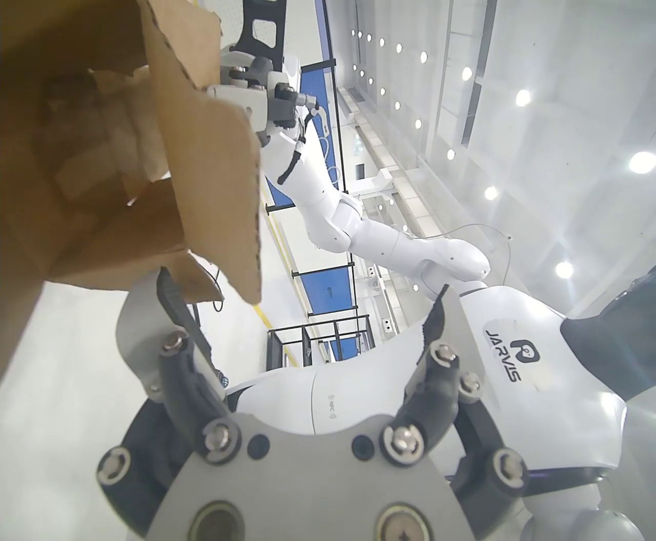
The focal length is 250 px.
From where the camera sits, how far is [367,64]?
605.1 cm

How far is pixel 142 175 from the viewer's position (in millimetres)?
168

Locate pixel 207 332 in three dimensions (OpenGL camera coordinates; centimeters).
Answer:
(-67.8, -36.9, -156.8)

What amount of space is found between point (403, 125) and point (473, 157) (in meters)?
2.17

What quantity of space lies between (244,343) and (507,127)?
15.585ft

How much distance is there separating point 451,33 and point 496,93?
4.696 feet

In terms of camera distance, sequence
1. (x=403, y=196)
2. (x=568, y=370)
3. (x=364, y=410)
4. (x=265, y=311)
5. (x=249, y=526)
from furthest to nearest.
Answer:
(x=403, y=196), (x=265, y=311), (x=364, y=410), (x=568, y=370), (x=249, y=526)

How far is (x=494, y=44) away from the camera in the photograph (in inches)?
127.20

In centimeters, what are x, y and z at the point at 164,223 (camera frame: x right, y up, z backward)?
(-7.5, 2.6, -12.2)

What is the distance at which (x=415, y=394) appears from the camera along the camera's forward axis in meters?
0.07

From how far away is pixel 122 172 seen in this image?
150 mm

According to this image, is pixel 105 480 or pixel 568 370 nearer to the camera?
pixel 105 480

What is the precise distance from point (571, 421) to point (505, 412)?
0.08 metres

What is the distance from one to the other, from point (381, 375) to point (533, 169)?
15.020ft

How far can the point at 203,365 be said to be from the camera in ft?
0.26

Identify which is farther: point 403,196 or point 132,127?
point 403,196

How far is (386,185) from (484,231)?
2567 millimetres

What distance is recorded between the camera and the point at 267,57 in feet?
0.66

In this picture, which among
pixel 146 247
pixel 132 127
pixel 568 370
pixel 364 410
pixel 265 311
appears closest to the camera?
pixel 146 247

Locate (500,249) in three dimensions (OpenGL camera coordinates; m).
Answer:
(3.171, 0.434, -4.038)

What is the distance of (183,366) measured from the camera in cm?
7.3

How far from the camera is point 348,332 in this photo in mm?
4014
